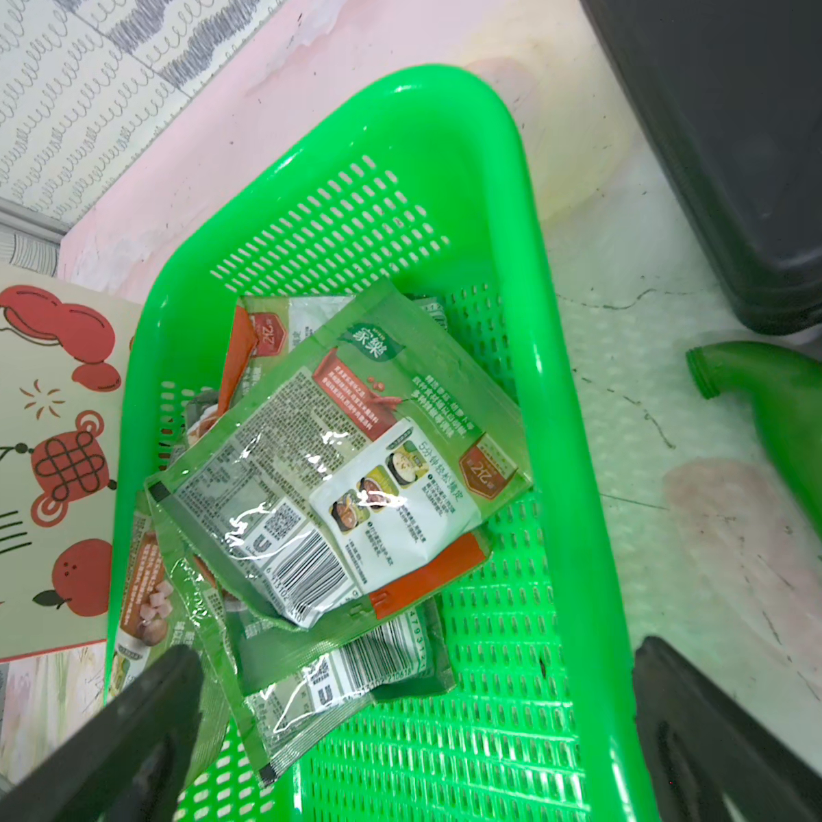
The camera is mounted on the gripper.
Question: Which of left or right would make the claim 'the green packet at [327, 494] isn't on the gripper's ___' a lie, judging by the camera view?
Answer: left

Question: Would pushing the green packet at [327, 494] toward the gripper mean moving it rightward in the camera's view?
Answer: yes

